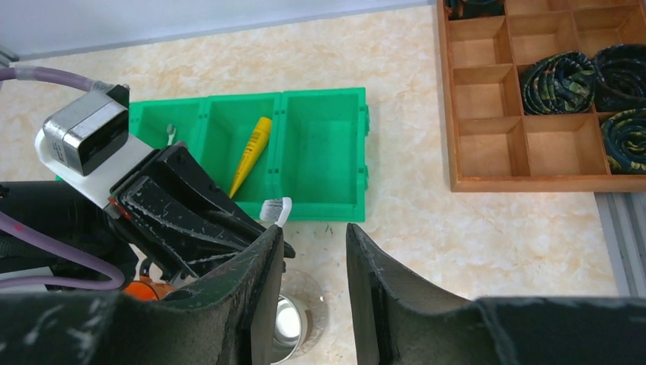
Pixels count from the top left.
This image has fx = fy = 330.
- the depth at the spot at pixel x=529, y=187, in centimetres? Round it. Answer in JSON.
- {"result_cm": 43}
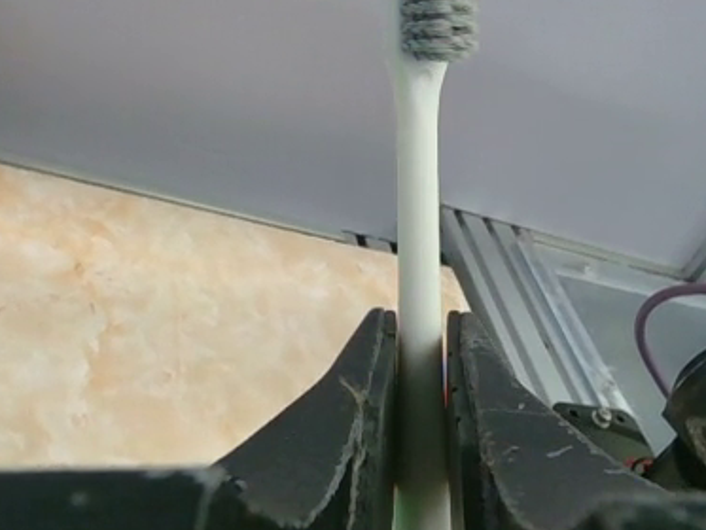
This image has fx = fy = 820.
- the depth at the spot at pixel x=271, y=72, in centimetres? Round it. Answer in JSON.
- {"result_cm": 59}
